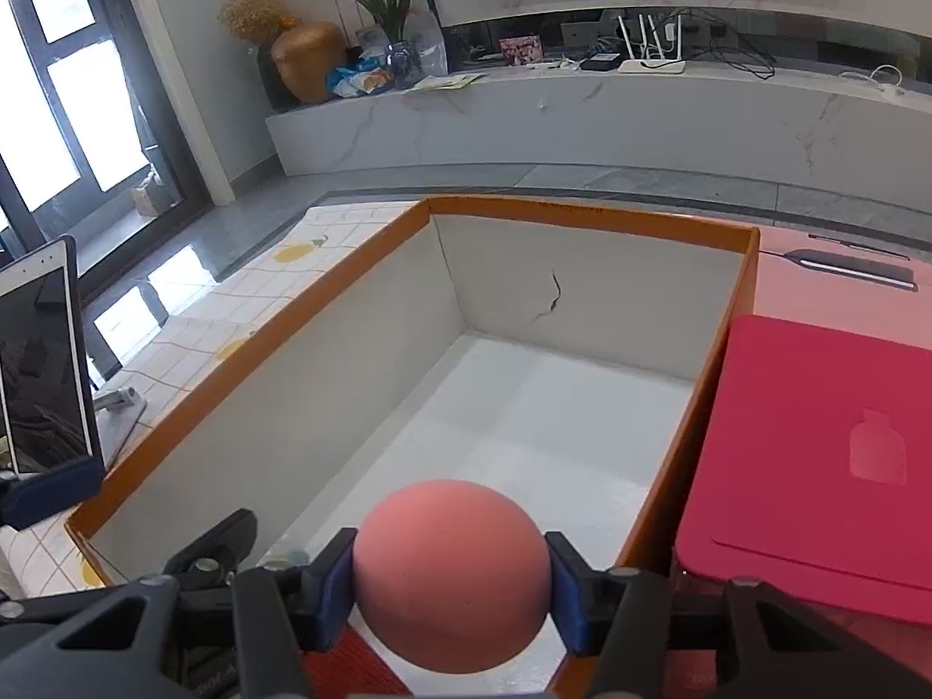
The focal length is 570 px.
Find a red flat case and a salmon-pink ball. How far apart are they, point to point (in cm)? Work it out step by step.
Red flat case: pixel (856, 460), depth ≈ 14.6 cm
Salmon-pink ball: pixel (451, 585), depth ≈ 11.2 cm
Offset across the image ≈ 12.9 cm
Depth offset = 14.6 - 11.2 = 3.4 cm
Distance = √(offset across the image² + depth offset²) = √(12.9² + 3.4²) = 13.3 cm
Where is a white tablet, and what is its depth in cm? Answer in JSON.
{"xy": [42, 369], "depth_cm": 38.3}
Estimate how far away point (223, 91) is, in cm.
212.1
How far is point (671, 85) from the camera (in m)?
1.320
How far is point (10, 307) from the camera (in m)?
0.384
